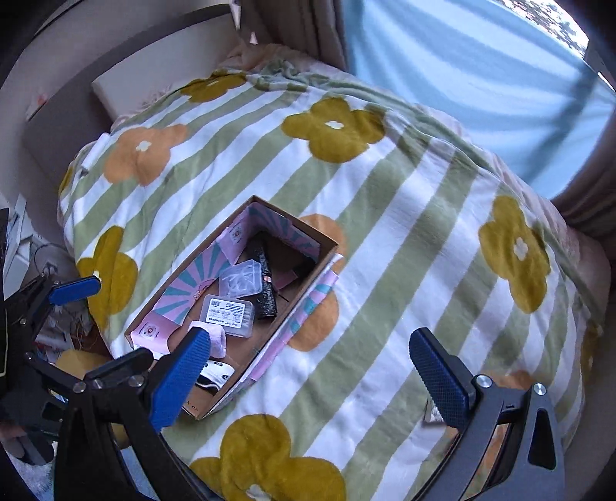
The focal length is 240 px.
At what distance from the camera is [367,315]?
391mm

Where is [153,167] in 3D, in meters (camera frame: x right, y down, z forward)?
(-0.392, -0.242, 0.466)

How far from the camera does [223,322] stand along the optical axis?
348 millimetres

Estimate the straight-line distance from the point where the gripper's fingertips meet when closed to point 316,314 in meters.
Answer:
0.27

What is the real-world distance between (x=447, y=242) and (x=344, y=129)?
37.3cm

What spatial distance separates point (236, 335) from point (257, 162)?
374 millimetres

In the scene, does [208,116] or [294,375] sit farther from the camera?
[208,116]

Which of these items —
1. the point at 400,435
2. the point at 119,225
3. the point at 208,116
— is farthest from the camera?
the point at 208,116

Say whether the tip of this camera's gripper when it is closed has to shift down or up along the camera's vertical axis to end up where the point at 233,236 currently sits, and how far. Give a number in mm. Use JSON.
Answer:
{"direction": "up", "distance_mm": 80}

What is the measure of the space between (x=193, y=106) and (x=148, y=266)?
22.04 inches

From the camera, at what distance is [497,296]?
34.7 centimetres

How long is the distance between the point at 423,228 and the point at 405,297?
141 mm

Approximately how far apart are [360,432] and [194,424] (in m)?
0.28

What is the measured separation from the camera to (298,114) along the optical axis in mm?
562

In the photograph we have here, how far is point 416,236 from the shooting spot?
1.387ft

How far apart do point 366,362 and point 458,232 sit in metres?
0.30

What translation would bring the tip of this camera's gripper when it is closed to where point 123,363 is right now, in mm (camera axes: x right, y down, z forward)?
(-109, 22, -33)

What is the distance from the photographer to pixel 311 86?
0.64 metres

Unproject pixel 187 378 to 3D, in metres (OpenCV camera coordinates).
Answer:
(-0.052, 0.049, 0.083)

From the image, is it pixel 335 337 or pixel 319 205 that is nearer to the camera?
pixel 335 337

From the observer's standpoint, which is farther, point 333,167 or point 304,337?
point 333,167

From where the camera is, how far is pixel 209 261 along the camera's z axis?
1.168ft

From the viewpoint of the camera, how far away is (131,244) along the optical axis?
0.43m

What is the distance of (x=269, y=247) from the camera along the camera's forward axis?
1.404 ft

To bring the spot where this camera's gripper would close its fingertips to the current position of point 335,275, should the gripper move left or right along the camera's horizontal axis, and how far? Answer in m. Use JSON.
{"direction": "right", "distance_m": 0.046}

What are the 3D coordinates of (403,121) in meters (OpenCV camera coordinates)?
(0.249, -0.371, 0.500)

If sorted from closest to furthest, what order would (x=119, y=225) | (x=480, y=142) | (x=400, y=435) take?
(x=400, y=435) < (x=119, y=225) < (x=480, y=142)
